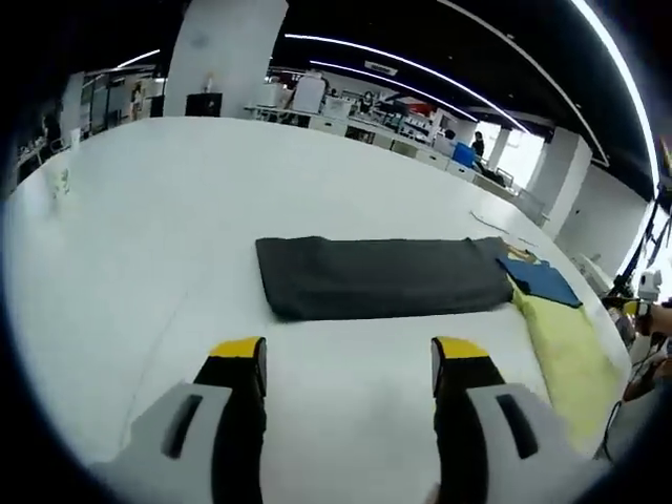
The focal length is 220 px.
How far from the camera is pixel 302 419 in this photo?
95mm

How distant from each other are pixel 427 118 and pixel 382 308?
6710mm

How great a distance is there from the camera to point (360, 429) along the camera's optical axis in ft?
0.316

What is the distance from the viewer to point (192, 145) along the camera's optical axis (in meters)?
0.434

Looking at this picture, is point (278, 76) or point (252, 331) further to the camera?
point (278, 76)

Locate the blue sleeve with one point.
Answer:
(541, 281)

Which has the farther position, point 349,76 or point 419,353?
point 349,76

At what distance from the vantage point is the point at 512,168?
14.056ft

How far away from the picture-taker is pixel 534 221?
6.825 ft

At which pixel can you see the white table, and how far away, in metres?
(158, 210), 0.201 metres

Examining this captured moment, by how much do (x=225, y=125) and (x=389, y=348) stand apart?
934mm

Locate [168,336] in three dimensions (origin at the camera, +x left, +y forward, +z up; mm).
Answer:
(122, 105, -62)

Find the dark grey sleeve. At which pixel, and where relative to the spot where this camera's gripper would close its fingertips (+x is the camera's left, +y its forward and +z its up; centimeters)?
(383, 276), offset (-3.6, 7.0, 2.4)

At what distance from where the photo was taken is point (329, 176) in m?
0.413

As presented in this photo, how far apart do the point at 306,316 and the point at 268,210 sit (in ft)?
0.532

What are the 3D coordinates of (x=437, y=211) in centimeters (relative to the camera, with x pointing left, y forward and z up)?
(-18.7, 42.4, 7.2)

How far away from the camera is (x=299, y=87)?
69.70 inches

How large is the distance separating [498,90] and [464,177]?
3.431 metres

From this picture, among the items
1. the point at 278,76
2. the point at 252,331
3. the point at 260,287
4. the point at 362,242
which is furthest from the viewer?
the point at 278,76

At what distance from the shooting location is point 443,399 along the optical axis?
0.072 meters
